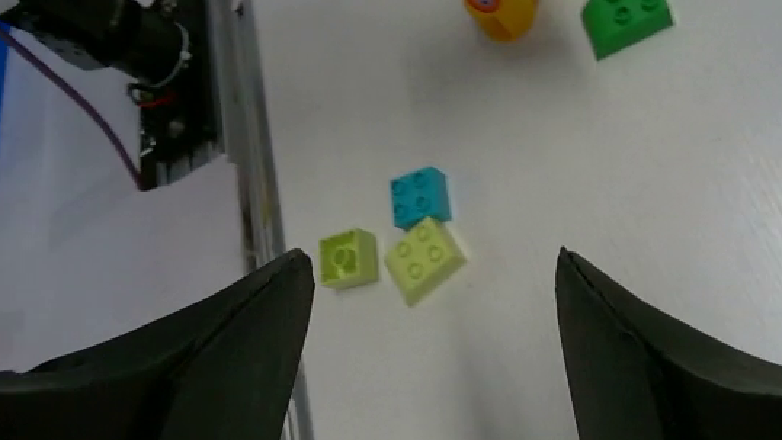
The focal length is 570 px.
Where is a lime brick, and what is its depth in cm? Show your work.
Pixel: (426, 256)
Endpoints: (394, 281), (450, 237)
Apparent size = sqrt((450 - 394)^2 + (281 - 237)^2) = 71 px
Physical size ≈ 4.5 cm
Distance = focal length * physical size / apparent size = 570 * 4.5 / 71 = 36.1 cm
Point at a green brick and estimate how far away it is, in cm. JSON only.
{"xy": [624, 13], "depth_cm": 32.4}
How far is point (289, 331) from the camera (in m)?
0.127
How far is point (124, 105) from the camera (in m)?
0.552
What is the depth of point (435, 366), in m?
0.334
